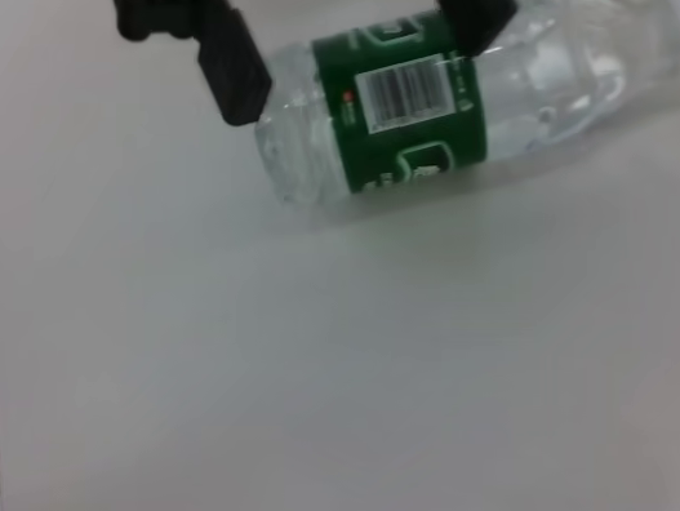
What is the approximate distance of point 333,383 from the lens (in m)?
0.285

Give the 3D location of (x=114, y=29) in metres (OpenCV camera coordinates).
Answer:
(-0.110, -0.111, 0.391)

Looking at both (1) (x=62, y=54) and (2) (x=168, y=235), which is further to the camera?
(1) (x=62, y=54)

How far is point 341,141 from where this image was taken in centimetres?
28.0

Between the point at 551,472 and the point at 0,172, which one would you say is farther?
the point at 0,172

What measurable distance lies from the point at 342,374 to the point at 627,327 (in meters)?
0.104

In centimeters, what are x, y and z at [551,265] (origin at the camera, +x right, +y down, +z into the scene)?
(8.0, 0.4, 29.4)

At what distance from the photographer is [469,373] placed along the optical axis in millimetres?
279

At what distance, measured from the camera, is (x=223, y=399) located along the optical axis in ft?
0.947

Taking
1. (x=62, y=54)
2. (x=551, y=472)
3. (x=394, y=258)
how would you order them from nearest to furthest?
(x=551, y=472), (x=394, y=258), (x=62, y=54)

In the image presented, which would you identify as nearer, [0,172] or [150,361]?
[150,361]

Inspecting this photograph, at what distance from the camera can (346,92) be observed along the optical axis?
276mm

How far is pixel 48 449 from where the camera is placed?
290 mm

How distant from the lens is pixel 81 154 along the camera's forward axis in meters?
0.355

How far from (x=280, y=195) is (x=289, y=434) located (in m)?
0.089

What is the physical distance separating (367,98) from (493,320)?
93 millimetres

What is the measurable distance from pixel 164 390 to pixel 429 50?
15.7 centimetres

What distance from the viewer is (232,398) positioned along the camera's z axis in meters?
0.288

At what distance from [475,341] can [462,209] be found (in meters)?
0.057

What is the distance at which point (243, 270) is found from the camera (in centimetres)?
31.4

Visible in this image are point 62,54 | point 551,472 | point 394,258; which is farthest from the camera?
point 62,54

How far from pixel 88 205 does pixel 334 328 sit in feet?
0.410

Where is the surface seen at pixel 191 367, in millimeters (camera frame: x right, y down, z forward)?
(-56, 42, 297)
